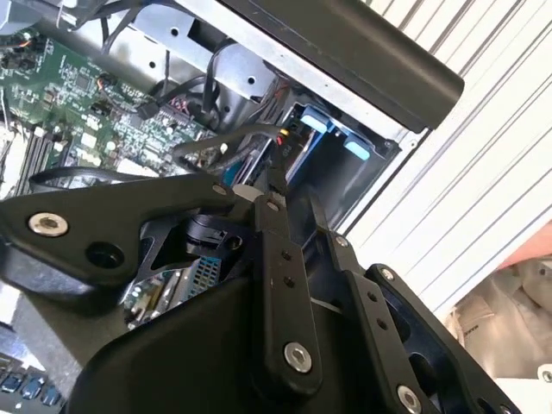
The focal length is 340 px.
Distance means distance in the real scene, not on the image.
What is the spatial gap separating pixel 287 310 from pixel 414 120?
0.16m

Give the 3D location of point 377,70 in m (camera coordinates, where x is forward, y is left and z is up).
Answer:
(0.178, -0.054, 0.071)

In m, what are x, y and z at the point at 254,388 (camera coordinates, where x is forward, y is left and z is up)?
(0.062, 0.004, -0.033)

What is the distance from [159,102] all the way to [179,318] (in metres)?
0.29

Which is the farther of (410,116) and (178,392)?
(410,116)

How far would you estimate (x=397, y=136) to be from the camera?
0.20 meters

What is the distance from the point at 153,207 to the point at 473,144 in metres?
0.38

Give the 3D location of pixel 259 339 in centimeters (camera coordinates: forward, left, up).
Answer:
(6.6, 0.3, -2.6)

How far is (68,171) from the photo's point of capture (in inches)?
8.57

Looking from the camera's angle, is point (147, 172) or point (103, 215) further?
point (147, 172)

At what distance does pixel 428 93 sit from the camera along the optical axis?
183mm

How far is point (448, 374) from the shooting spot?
0.09 meters

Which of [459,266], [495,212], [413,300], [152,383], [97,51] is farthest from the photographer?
[459,266]

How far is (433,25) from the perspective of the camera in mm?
316

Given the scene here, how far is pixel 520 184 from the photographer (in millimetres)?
387

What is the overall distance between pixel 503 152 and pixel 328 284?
1.191 ft

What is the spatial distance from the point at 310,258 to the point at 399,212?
0.32 m

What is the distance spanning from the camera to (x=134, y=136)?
1.139ft

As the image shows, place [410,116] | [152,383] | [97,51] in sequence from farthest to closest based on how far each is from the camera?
1. [97,51]
2. [410,116]
3. [152,383]

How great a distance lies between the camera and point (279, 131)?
0.20 m

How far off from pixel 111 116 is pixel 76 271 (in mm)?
321

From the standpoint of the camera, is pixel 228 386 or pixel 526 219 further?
pixel 526 219

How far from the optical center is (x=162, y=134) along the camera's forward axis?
1.137ft
